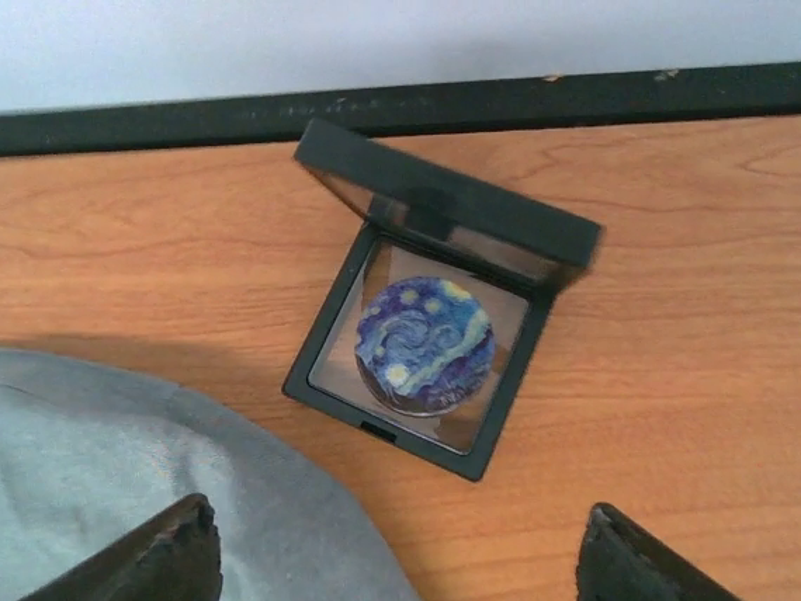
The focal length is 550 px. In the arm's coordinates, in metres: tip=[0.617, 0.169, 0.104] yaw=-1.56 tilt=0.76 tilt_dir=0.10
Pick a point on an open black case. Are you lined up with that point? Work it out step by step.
Open black case: at (439, 183)
Where the gripper would land if it went straight down: (425, 507)
Gap right in the picture: about 0.009 m
Gap up in the picture: about 0.068 m
Picture right, in the arm's axes = (cos(yaw), sin(yaw)) = (cos(-1.56), sin(-1.56)) = (0.011, -1.000)
Picture up, in the arm's axes = (-sin(yaw), cos(yaw)) = (1.000, 0.011)
Move = gap right * picture right + gap up * picture up = 0.009 * (0.011, -1.000) + 0.068 * (1.000, 0.011) = (0.068, -0.008) m
Goal = tip + move = (0.617, 0.169) + (0.068, -0.008) = (0.685, 0.161) m
Distance to move = sqrt(0.068^2 + (-0.008)^2) = 0.068 m
Lined up (within 0.02 m)? 0.068 >= 0.02, so no
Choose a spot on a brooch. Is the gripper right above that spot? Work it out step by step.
Brooch: at (425, 348)
Where the gripper would land if it went straight down: (425, 507)
Gap right in the picture: about 0.002 m
Gap up in the picture: about 0.048 m
Picture right, in the arm's axes = (cos(yaw), sin(yaw)) = (cos(-1.56), sin(-1.56)) = (0.011, -1.000)
Picture up, in the arm's axes = (-sin(yaw), cos(yaw)) = (1.000, 0.011)
Move = gap right * picture right + gap up * picture up = 0.002 * (0.011, -1.000) + 0.048 * (1.000, 0.011) = (0.048, -0.001) m
Goal = tip + move = (0.617, 0.169) + (0.048, -0.001) = (0.665, 0.168) m
Distance to move = sqrt(0.048^2 + (-0.001)^2) = 0.048 m
Lined up (within 0.02 m)? 0.048 >= 0.02, so no
